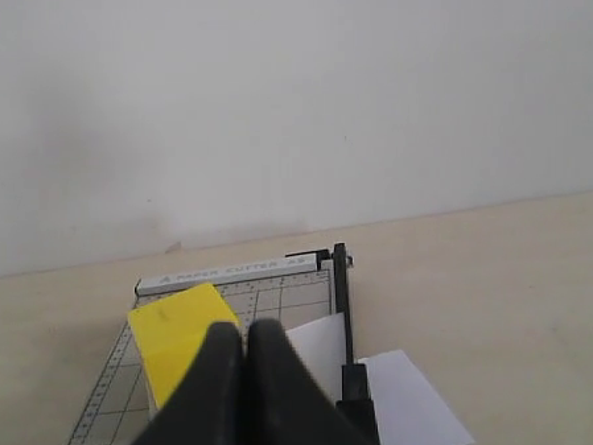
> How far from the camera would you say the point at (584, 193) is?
681 millimeters
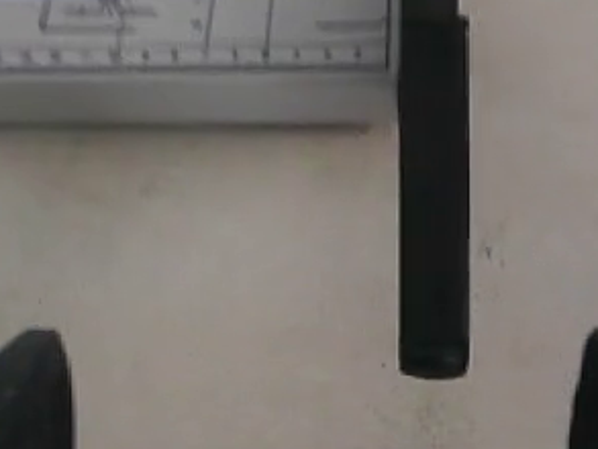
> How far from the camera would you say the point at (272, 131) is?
356 millimeters
